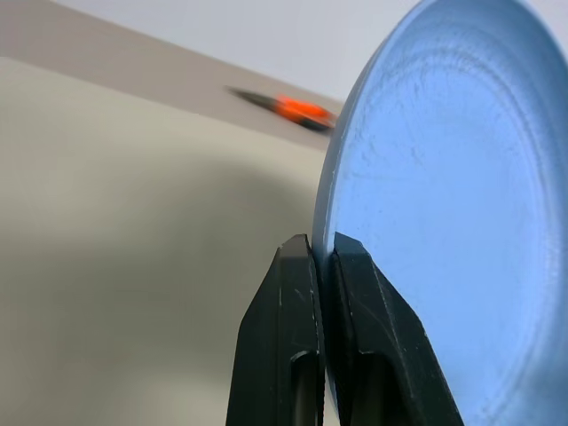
Can you estimate how far point (466,367) is from point (371,332)? In inches, please. Tell me briefly. roughly 4.6 inches
If you measured from the camera, how much farther would point (414,113) be than point (371,332)? In inches, please. Tell me briefly. Approximately 2.8 inches.
Estimate the true distance between point (414,113) and point (490,57). In inches, please. Tell me briefly. Best guess: 2.3 inches.
Estimate the distance that separates point (485,189) and point (350,103). In inches, please. Answer in a sentence. I'd say 4.1 inches.
Estimate the camera's range to point (490,57). In inches, please. Tell me briefly. 6.2 inches, roughly.
Report the depth difference of point (466,367) with respect to point (350,103). In inches, please. Tell me briefly. Just about 2.2 inches.
